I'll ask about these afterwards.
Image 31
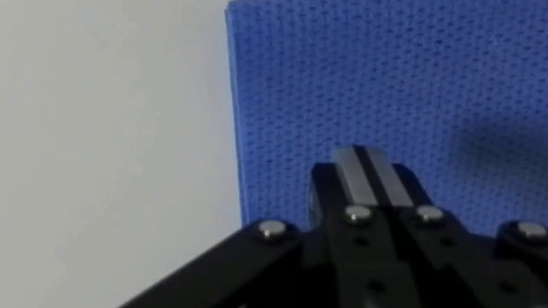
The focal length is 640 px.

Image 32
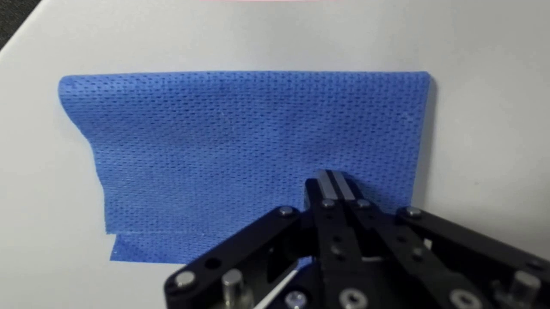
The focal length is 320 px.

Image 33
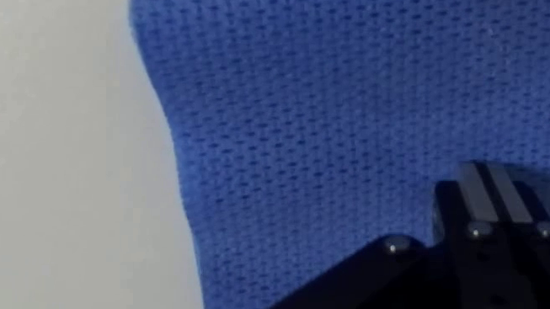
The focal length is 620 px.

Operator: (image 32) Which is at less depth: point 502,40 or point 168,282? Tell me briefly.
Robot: Between point 502,40 and point 168,282, the lens is nearest to point 168,282.
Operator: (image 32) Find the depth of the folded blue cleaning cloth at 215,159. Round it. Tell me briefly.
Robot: The folded blue cleaning cloth at 215,159 lies at roughly 18cm from the camera.
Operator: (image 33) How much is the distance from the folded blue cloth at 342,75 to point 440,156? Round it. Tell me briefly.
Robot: Taking depth into account, the folded blue cloth at 342,75 and point 440,156 are 3cm apart.
